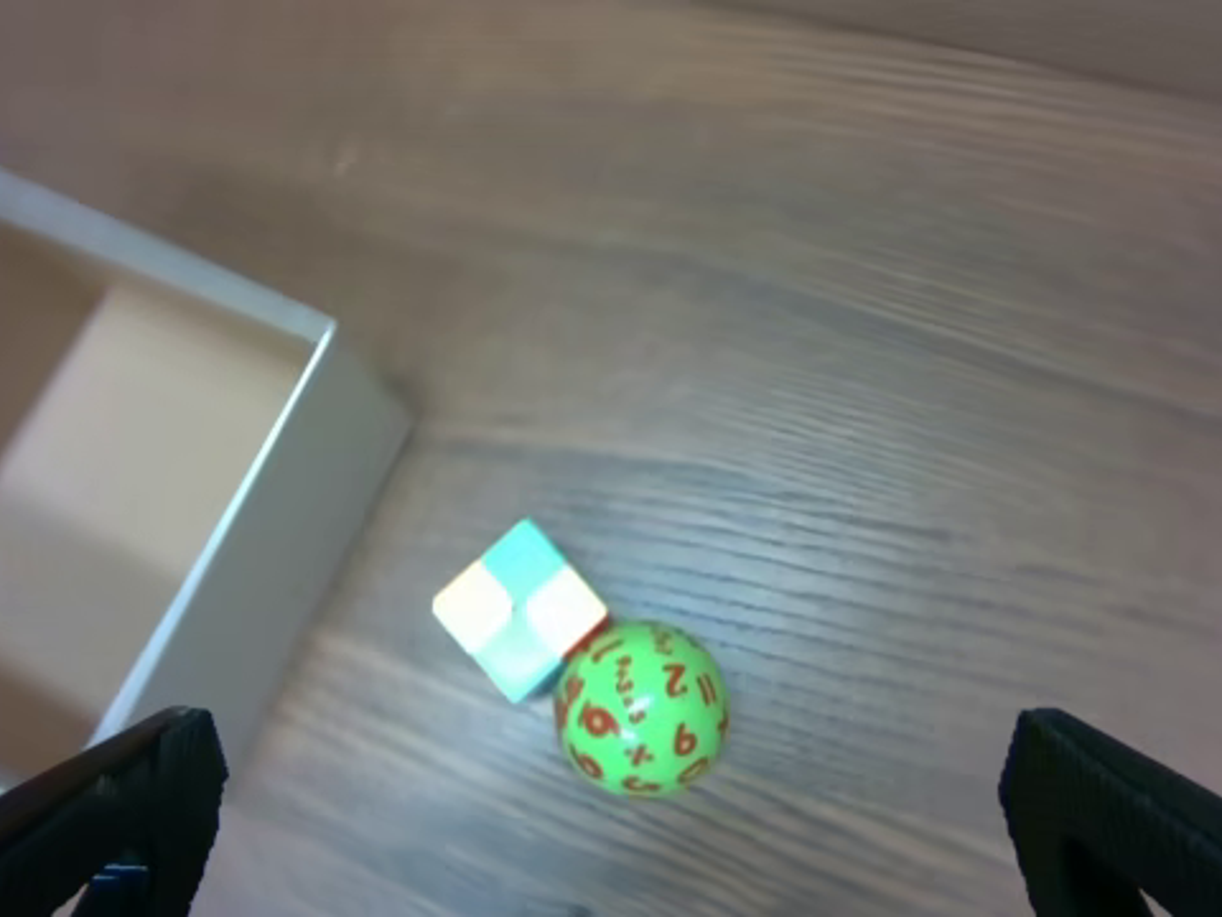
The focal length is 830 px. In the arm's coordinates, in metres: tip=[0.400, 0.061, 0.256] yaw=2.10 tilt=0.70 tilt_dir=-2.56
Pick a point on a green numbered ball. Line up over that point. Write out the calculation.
Green numbered ball: at (640, 699)
Where the gripper would land: (627, 710)
Error right in the picture ≈ 0.004 m
Error up in the picture ≈ 0.003 m
Picture right, in the arm's axes = (cos(yaw), sin(yaw)) = (cos(2.10), sin(2.10)) = (-0.505, 0.863)
Picture up, in the arm's axes = (-sin(yaw), cos(yaw)) = (-0.863, -0.505)
Move = error right * picture right + error up * picture up = 0.004 * (-0.505, 0.863) + 0.003 * (-0.863, -0.505) = (-0.005, 0.002) m
Target = tip + move = (0.400, 0.061) + (-0.005, 0.002) = (0.395, 0.063) m
Distance to move = sqrt((-0.005)^2 + 0.002^2) = 0.005 m
Lined up to begin with (within 0.02 m)? 0.005 < 0.02, so yes
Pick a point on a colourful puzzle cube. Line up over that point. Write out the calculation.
Colourful puzzle cube: at (520, 610)
Where the gripper would land: (627, 710)
Error right in the picture ≈ -0.042 m
Error up in the picture ≈ 0.036 m
Picture right, in the arm's axes = (cos(yaw), sin(yaw)) = (cos(2.10), sin(2.10)) = (-0.505, 0.863)
Picture up, in the arm's axes = (-sin(yaw), cos(yaw)) = (-0.863, -0.505)
Move = error right * picture right + error up * picture up = -0.042 * (-0.505, 0.863) + 0.036 * (-0.863, -0.505) = (-0.010, -0.054) m
Target = tip + move = (0.400, 0.061) + (-0.010, -0.054) = (0.390, 0.007) m
Distance to move = sqrt((-0.010)^2 + (-0.054)^2) = 0.055 m
Lined up to begin with (within 0.02 m)? 0.055 >= 0.02, so no
